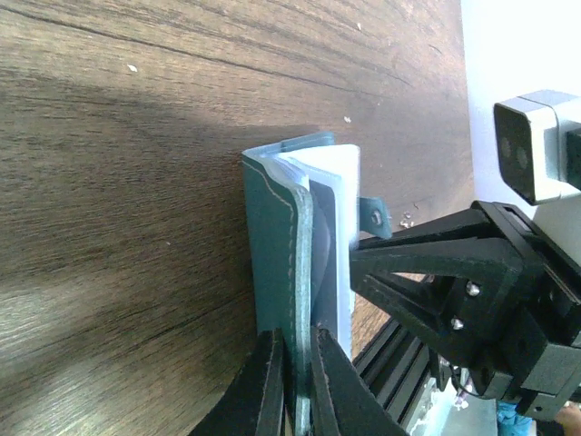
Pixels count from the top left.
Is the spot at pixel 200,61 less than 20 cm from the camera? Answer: yes
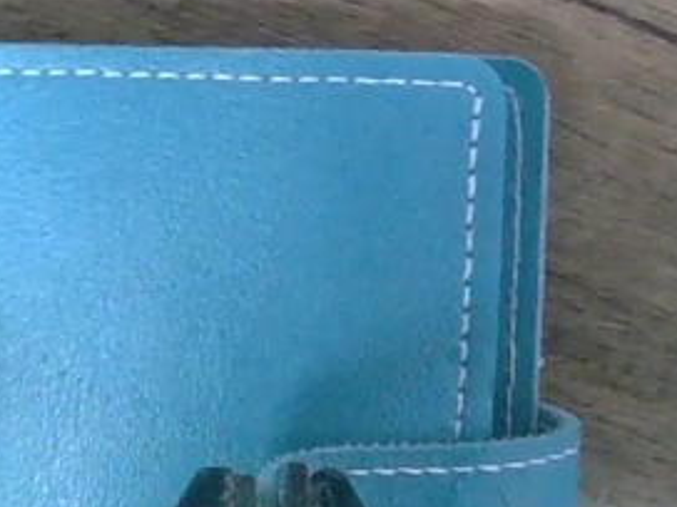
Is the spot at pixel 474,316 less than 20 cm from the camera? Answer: yes
